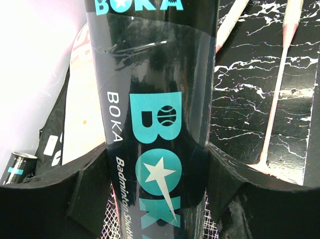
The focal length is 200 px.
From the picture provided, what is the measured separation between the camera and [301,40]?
1.135 feet

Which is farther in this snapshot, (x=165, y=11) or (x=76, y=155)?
(x=76, y=155)

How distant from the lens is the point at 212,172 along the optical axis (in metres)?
0.118

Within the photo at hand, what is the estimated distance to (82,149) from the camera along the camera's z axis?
19.15 inches

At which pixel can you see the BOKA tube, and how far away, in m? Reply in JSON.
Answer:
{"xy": [155, 110], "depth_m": 0.090}

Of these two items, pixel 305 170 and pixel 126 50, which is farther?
pixel 305 170

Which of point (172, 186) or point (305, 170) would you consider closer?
point (172, 186)

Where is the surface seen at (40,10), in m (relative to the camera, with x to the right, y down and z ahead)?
(-0.370, -0.341, 0.592)

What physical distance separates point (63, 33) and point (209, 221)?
0.714 m

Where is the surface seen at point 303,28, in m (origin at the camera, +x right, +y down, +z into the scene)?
(0.260, -0.170, 0.352)

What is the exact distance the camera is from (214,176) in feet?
0.377

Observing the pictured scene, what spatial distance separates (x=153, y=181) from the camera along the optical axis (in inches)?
4.04

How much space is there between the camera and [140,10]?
74 mm

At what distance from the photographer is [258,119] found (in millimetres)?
336

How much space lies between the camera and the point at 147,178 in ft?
0.335

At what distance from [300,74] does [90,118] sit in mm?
466

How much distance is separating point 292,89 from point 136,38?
34.0 cm
